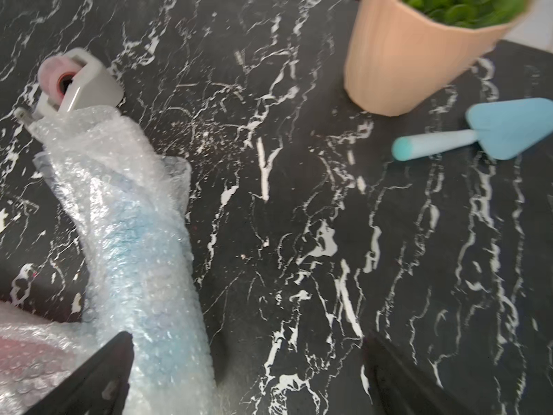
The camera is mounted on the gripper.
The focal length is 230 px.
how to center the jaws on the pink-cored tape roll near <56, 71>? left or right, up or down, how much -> 0.222 metres to the left / 0.102 metres up
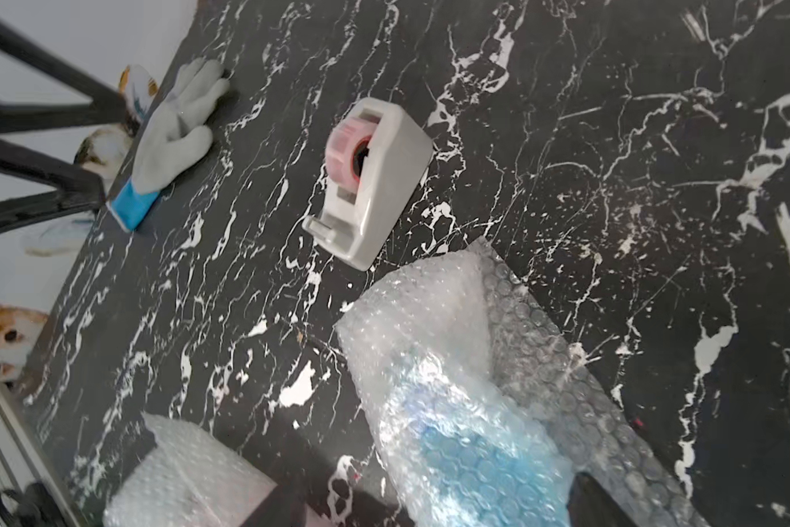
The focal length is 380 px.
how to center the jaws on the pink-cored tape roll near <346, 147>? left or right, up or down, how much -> 0.069 metres to the left / 0.042 metres up
